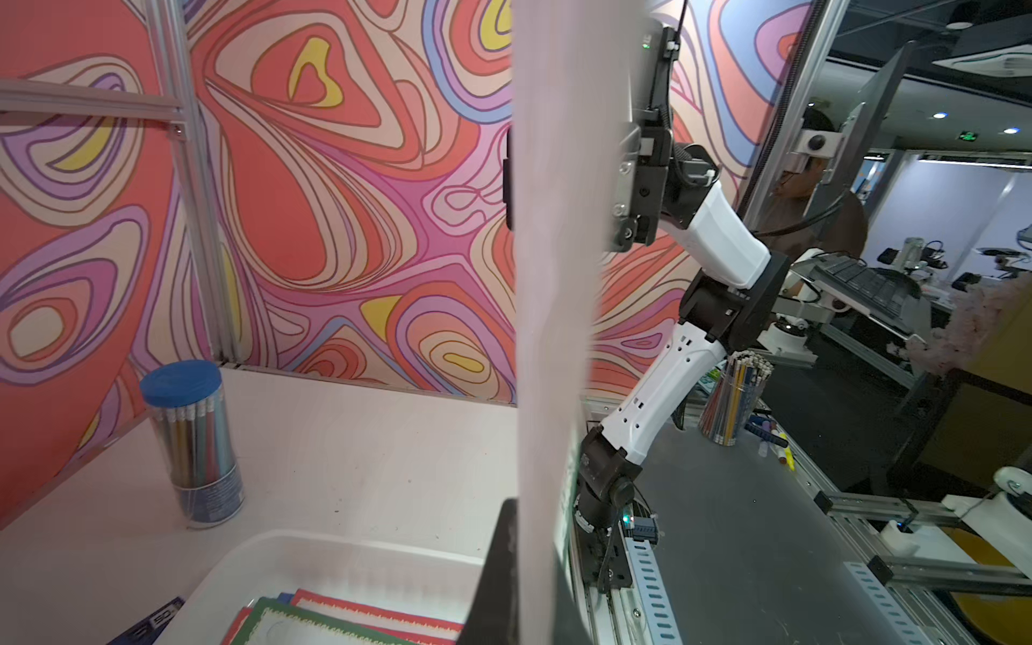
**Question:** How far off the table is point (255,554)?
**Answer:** approximately 53 mm

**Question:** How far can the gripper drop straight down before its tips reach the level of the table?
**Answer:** approximately 407 mm

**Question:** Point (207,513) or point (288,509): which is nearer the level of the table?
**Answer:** point (288,509)

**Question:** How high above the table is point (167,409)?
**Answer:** approximately 184 mm

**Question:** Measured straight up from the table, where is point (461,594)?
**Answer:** approximately 25 mm

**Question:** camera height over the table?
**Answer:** approximately 492 mm

